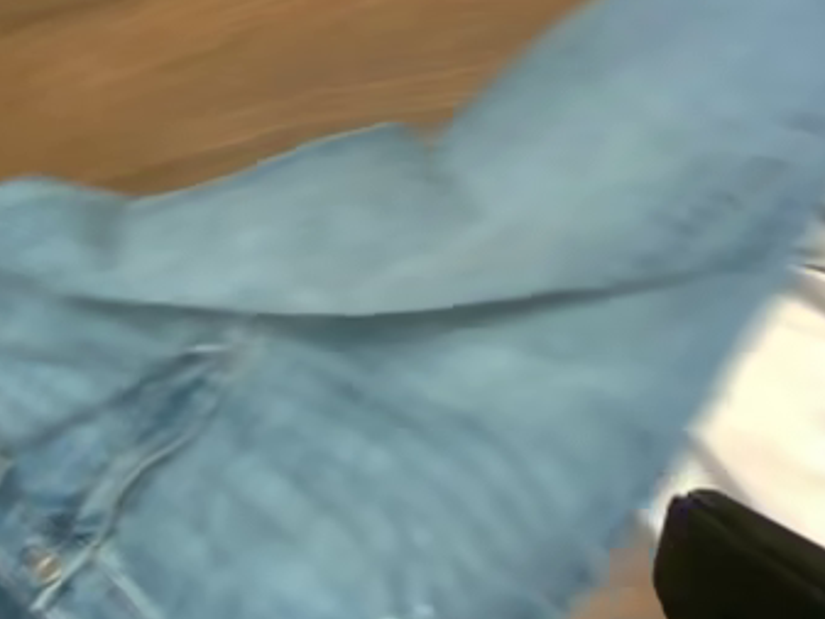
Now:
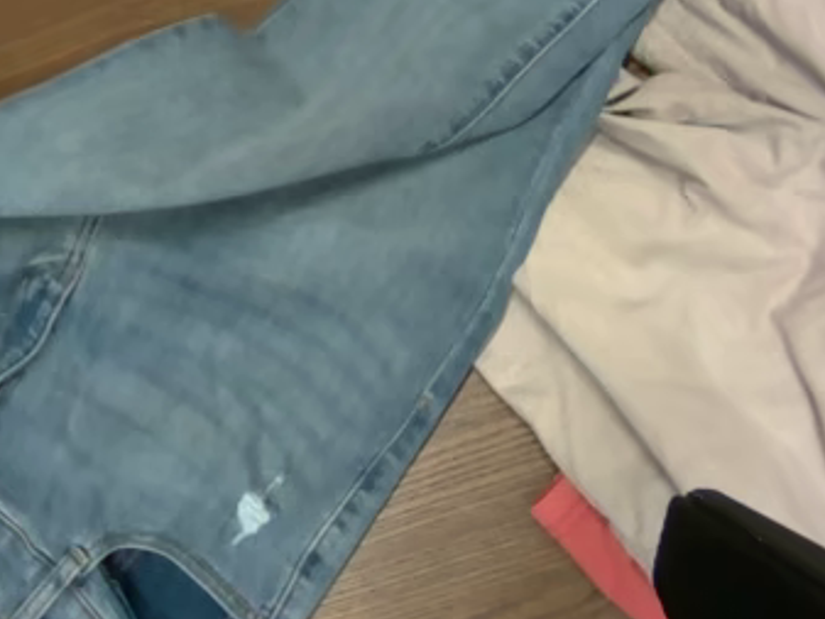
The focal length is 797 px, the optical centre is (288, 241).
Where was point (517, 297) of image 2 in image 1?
[701, 453]
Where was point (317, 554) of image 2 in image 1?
out of view
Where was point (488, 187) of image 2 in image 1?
[674, 331]
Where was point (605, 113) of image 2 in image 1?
[805, 268]
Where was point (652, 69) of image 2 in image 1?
out of view
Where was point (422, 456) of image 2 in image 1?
[582, 611]
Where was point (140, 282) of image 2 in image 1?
[297, 382]
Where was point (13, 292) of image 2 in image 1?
[171, 375]
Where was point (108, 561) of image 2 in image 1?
out of view
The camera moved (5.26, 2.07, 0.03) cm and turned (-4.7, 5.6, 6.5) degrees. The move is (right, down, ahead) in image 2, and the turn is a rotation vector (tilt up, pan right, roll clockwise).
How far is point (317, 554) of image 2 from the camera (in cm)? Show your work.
Match in image 1: out of view, so can't triangulate
Depth by eye ~ 40.7 cm
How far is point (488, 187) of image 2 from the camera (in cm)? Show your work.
Match in image 1: (674, 331)
Lens distortion: small
With the camera's turn undone = (674, 331) rotated by (4.7, -5.6, -6.5) degrees = (584, 225)
Disparity in x = 584 - 488 = 96 px
Pixels from centre = 584 - 288 = 296 px
Depth = (focal length * move right - pixels from centre * move ahead) / disparity = (797 * 5.26 - 296 * 0.03) / 96 = (4192.22 - 8.88) / 96 = 4183.34 / 96 = 43.6 cm
